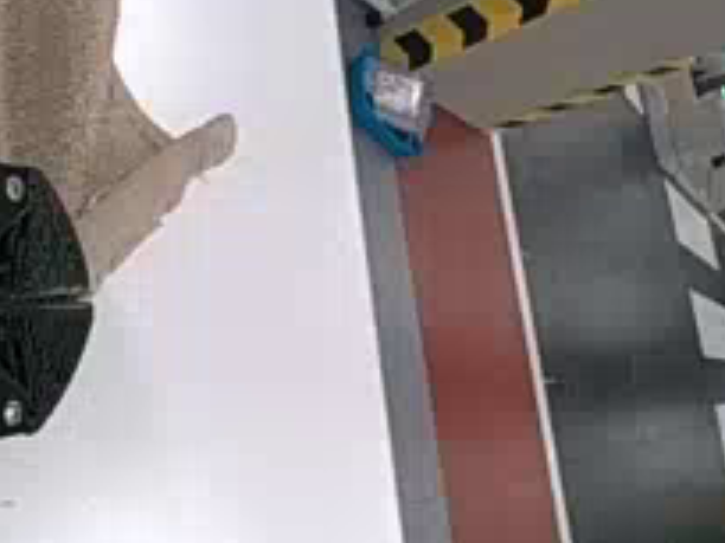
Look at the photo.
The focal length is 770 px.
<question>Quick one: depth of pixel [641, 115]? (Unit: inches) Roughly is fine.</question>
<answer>247 in</answer>
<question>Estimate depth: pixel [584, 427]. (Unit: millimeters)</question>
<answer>3403 mm</answer>
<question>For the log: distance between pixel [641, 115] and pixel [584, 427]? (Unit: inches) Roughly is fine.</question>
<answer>145 in</answer>
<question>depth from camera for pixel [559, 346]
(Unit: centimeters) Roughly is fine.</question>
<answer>339 cm</answer>
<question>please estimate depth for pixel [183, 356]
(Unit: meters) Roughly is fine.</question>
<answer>0.37 m</answer>
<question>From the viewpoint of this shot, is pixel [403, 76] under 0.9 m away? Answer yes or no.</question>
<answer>No</answer>
